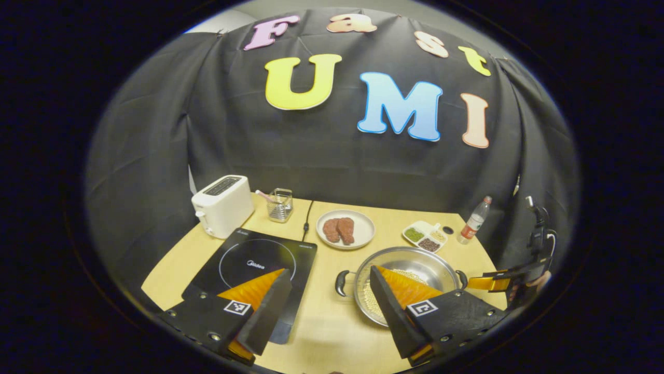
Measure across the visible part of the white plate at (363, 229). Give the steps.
Actual span ≈ 22.8 cm
Edge pixels: (316, 226), (374, 232)
Apparent span = √((374 - 316)² + (232 - 226)²) = 58 px
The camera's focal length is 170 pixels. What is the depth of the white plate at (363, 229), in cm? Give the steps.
Distance from the camera = focal length × actual span / apparent span = 170 × 22.8 / 58 = 66.8 cm
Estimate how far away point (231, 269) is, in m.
0.331
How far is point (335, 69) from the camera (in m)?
0.534
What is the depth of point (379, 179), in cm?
75.0
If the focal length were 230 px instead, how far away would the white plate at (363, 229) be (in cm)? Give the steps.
Distance from the camera = focal length × actual span / apparent span = 230 × 22.8 / 58 = 90.4 cm
